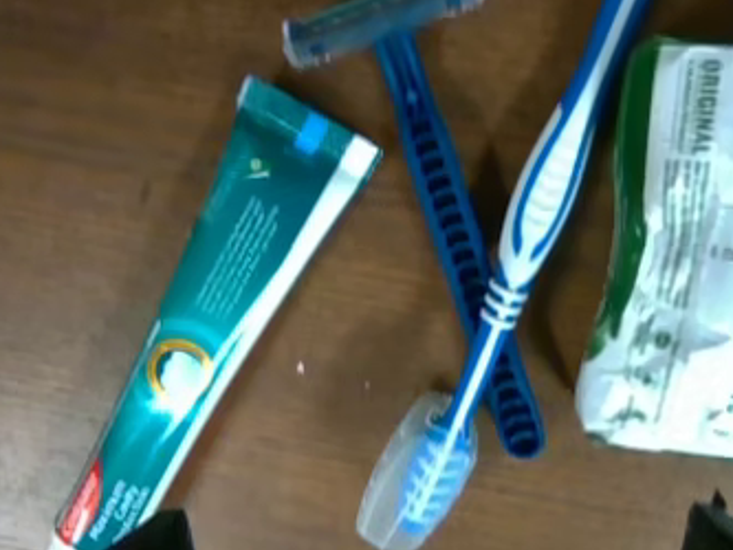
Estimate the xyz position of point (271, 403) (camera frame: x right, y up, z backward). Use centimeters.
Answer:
(-2.4, -3.4, -19.1)

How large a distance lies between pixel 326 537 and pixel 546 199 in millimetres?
110

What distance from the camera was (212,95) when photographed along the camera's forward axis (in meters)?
0.179

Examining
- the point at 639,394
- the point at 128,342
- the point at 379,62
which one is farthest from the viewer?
the point at 128,342

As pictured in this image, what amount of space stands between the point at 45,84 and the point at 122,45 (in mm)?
23

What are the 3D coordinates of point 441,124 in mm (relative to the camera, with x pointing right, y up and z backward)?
(18, 35, -164)

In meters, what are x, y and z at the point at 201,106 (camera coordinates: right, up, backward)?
(-0.039, 0.041, -0.180)

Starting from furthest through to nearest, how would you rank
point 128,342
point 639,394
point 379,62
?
1. point 128,342
2. point 379,62
3. point 639,394

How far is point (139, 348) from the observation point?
19.5 centimetres

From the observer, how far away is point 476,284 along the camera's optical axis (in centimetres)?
16.8

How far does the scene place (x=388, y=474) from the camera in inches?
6.58

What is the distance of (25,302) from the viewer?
19.8 centimetres

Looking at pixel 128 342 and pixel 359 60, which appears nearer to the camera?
pixel 359 60

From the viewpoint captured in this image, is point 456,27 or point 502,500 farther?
point 502,500

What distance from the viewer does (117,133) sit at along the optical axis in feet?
0.606

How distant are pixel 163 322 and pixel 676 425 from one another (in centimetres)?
11.8

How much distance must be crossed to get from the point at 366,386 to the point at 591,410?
5.9 centimetres

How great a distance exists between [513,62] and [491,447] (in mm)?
96

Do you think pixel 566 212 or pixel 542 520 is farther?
pixel 542 520

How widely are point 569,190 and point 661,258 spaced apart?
0.088 ft

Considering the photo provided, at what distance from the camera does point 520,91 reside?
0.165 meters

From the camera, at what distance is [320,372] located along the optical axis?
0.187 meters

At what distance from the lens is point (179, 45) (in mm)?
178
